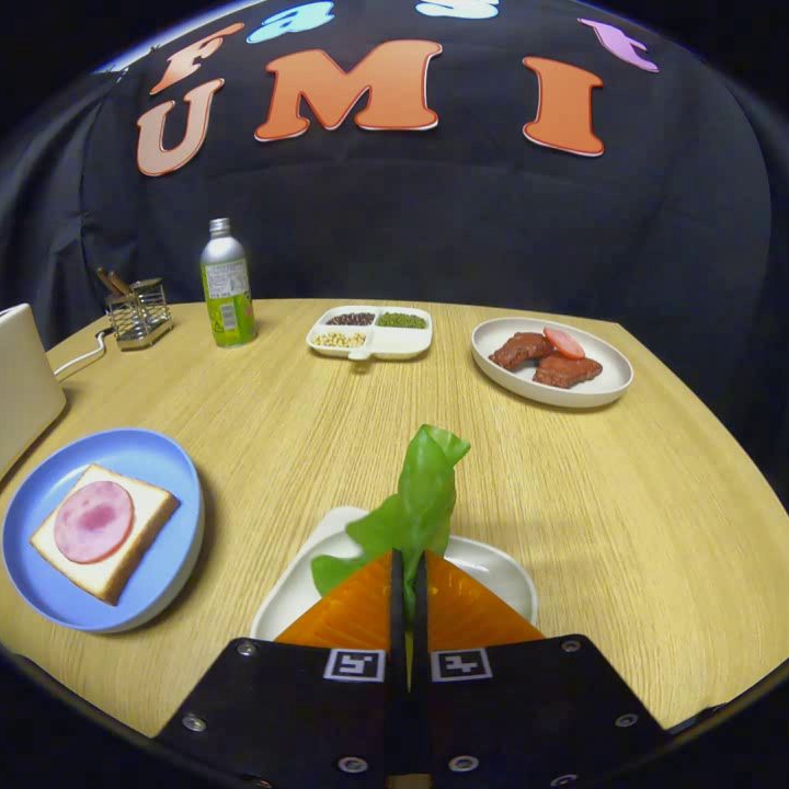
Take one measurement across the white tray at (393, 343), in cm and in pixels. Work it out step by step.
True size ≈ 16.9 cm
Edges: (308, 332), (432, 332)
Size in pixels = 432 - 308 = 124 px
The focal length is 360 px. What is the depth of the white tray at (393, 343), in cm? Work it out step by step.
Depth = focal length * true size / size in pixels = 360 * 16.9 / 124 = 49.1 cm
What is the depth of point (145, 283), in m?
0.432
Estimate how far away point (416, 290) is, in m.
0.679
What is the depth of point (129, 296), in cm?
38.2
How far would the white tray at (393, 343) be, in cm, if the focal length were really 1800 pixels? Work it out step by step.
Depth = focal length * true size / size in pixels = 1800 * 16.9 / 124 = 245.3 cm
